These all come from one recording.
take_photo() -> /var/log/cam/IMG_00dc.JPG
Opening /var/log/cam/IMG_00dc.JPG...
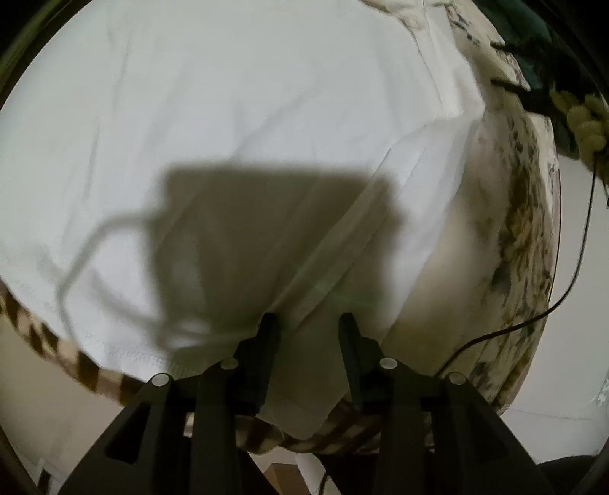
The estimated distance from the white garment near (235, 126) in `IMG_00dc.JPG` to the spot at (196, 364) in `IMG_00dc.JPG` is 0.115 m.
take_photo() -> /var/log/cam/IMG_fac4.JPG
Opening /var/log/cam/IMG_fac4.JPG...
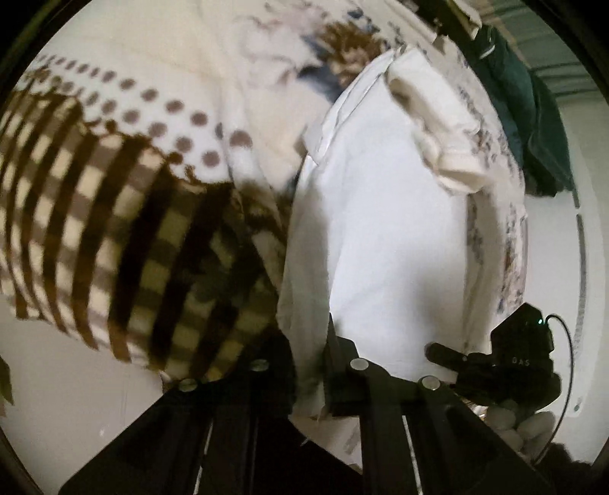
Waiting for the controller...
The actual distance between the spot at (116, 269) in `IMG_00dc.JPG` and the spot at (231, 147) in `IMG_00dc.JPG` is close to 0.075 m.
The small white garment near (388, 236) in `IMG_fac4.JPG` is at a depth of 0.191 m.
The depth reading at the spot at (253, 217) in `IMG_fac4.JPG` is 0.137 m.
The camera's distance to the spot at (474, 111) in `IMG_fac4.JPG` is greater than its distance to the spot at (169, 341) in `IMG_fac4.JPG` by 0.257 m.
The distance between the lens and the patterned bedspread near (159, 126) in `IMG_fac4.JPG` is 0.101 m.
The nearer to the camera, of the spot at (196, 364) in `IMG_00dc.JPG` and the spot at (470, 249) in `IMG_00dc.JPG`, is the spot at (196, 364) in `IMG_00dc.JPG`.
